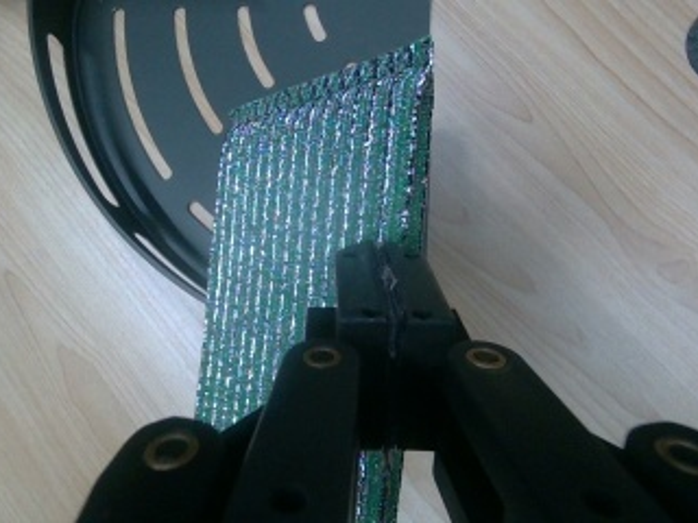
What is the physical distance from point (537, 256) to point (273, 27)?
20.0cm

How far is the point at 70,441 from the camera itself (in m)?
0.262

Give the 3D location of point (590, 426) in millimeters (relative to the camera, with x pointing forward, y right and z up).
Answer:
(241, 120, -82)

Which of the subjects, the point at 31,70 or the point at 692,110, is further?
the point at 31,70

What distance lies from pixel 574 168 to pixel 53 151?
0.305 m

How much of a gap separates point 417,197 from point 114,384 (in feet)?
0.734

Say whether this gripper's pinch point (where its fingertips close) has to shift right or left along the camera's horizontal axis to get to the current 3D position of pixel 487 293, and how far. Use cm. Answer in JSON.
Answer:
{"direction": "right", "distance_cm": 6.9}

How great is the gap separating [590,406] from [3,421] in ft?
1.066

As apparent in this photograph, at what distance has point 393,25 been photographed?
27.3 centimetres

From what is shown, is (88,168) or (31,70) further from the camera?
(31,70)

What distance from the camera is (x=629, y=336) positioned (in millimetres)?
244

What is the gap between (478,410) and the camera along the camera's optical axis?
63 millimetres

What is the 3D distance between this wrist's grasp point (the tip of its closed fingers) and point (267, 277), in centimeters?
6.2

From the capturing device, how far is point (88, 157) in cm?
26.5

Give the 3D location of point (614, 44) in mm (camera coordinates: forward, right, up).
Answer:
(262, 144, 118)

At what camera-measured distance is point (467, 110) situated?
265 millimetres

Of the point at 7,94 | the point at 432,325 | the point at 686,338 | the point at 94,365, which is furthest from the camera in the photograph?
the point at 7,94

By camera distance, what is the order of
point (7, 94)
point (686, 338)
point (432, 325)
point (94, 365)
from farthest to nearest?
point (7, 94) → point (94, 365) → point (686, 338) → point (432, 325)

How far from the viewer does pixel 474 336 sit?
0.251 metres

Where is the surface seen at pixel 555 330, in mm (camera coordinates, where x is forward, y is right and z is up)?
(247, 105, -35)

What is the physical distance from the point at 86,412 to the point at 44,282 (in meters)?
0.082

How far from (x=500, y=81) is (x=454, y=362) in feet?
0.769

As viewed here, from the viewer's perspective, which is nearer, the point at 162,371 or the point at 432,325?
the point at 432,325

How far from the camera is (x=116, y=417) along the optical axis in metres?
0.261

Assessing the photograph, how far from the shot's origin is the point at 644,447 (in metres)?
0.058

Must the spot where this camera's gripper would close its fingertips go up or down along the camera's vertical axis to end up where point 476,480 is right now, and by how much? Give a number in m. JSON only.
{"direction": "down", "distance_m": 0.023}

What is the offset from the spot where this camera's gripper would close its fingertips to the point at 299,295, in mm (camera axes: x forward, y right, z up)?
(41, -20, -5)
